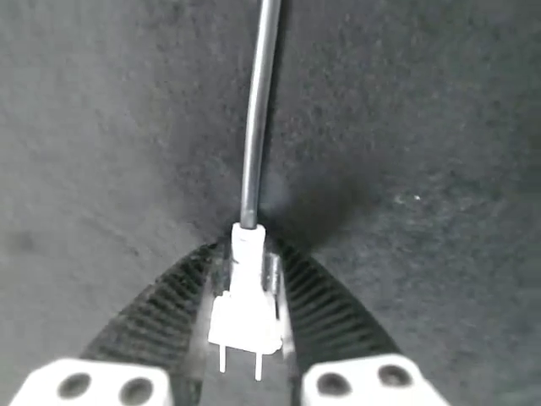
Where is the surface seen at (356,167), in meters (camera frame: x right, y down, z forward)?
(0.024, -0.008, 0.102)

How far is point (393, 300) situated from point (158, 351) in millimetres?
75

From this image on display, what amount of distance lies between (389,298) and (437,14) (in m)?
0.081

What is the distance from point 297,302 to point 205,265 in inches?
1.12

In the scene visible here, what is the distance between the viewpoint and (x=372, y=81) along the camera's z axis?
0.091 meters

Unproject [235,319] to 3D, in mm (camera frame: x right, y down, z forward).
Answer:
(-10, 39, 123)

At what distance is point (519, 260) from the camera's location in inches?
4.37

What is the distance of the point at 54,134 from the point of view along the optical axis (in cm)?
10.4

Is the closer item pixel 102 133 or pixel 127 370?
pixel 127 370

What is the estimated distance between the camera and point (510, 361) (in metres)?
0.130

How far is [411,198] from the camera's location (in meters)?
0.105

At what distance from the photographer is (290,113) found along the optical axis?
0.096 meters

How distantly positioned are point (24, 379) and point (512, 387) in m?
0.189

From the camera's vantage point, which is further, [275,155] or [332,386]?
[275,155]

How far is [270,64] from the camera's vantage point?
0.292ft

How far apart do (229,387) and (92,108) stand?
11.3 cm

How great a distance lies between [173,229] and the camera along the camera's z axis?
116mm

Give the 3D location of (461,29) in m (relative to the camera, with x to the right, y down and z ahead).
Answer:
(0.043, -0.037, 0.084)

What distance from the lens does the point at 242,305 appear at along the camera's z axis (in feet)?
0.398

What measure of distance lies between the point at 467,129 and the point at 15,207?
129 millimetres
